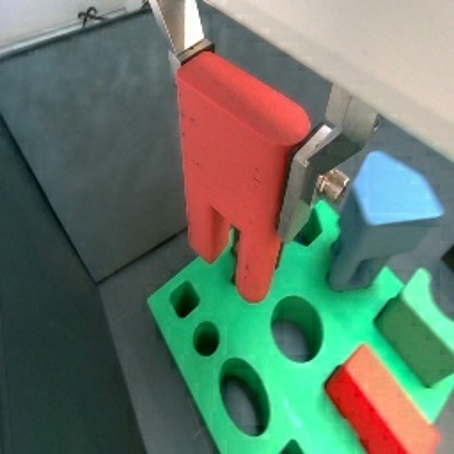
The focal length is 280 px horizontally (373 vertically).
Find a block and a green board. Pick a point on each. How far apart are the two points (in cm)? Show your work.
Block: pixel (385, 419), depth ≈ 19.6 cm
Green board: pixel (213, 336), depth ≈ 29.8 cm
Difference across the image ≈ 12.6 cm
Depth difference = 29.8 - 19.6 = 10.2 cm
Distance = √(difference across the image² + depth difference²) = √(12.6² + 10.2²) = 16.2 cm
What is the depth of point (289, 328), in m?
0.327
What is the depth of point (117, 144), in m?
0.342
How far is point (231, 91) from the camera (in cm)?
12.6
